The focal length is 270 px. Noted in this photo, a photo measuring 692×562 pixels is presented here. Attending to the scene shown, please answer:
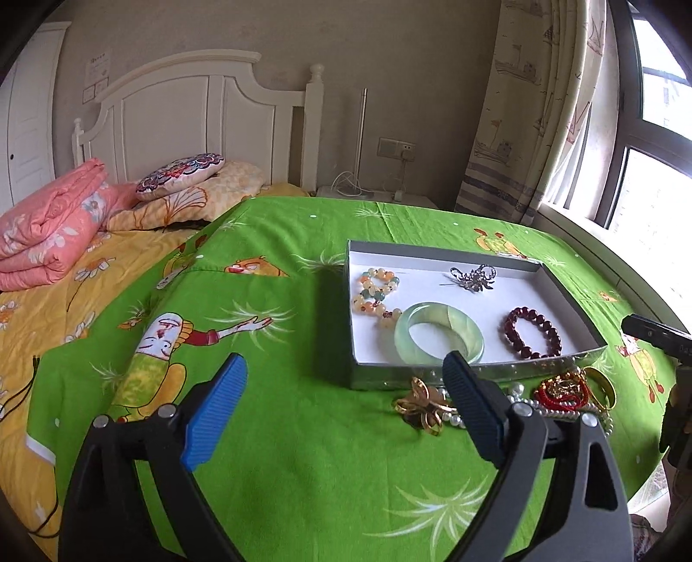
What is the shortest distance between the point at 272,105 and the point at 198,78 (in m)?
0.404

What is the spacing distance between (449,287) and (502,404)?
23.5 cm

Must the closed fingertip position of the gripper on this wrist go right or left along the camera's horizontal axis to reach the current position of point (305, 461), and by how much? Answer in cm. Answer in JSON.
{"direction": "left", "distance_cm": 2.4}

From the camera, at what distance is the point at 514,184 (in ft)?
2.507

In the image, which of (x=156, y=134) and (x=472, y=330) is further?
(x=156, y=134)

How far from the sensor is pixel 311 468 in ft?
0.427

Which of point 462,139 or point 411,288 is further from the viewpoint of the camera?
point 462,139

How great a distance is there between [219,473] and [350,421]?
9.3 centimetres

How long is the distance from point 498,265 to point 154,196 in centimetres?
101.2

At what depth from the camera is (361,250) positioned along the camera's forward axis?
303mm

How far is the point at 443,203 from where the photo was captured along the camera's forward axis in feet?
4.024

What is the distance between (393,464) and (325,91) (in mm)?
1221

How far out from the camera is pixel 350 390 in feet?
0.589

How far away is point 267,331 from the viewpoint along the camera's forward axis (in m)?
0.218

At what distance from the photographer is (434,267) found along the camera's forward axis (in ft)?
1.035

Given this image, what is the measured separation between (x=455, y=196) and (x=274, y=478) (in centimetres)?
135.6

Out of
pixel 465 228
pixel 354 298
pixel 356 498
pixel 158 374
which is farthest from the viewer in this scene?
pixel 465 228

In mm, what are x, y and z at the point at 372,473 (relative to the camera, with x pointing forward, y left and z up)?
(130, -16, -113)

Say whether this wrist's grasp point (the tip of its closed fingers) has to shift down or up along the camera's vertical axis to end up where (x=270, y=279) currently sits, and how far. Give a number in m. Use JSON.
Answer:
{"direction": "up", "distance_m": 0.040}

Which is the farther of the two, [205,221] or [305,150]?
[305,150]

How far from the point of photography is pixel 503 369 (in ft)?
0.566

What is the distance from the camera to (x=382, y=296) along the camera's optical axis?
24.4cm

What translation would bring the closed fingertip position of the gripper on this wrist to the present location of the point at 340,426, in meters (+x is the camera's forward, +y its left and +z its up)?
(0.026, 0.003, -0.057)

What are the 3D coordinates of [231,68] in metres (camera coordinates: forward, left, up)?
(0.781, 0.489, 0.928)

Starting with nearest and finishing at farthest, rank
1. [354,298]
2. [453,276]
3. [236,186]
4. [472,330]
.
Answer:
[472,330] → [354,298] → [453,276] → [236,186]

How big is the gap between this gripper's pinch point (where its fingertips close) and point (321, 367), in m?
0.071

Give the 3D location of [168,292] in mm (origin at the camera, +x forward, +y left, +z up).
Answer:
(247, 194, -9)
